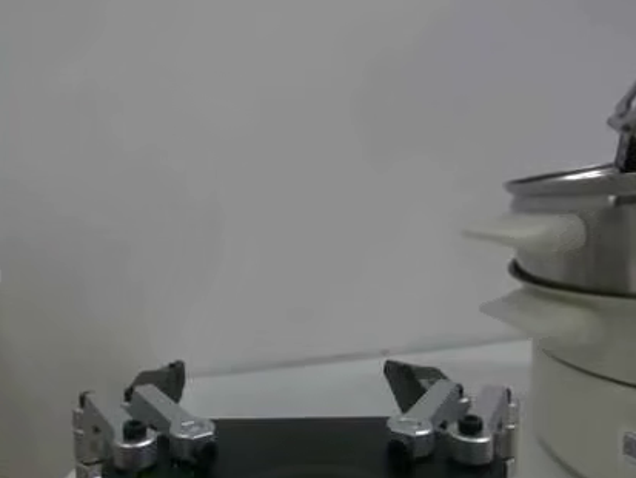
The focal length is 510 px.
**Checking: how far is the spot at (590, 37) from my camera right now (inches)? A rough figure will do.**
Close to 26 inches.

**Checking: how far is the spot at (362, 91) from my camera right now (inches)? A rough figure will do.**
Close to 26 inches.

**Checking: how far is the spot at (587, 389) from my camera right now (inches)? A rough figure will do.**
Close to 14 inches.

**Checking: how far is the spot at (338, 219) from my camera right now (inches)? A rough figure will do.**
Close to 27 inches.

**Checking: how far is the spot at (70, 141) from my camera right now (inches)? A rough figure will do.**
Close to 26 inches.

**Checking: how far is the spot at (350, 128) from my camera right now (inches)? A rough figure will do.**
Close to 26 inches.

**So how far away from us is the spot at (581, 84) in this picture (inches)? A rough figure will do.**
Depth: 27 inches.

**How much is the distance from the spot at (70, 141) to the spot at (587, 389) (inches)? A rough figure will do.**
I get 25 inches.

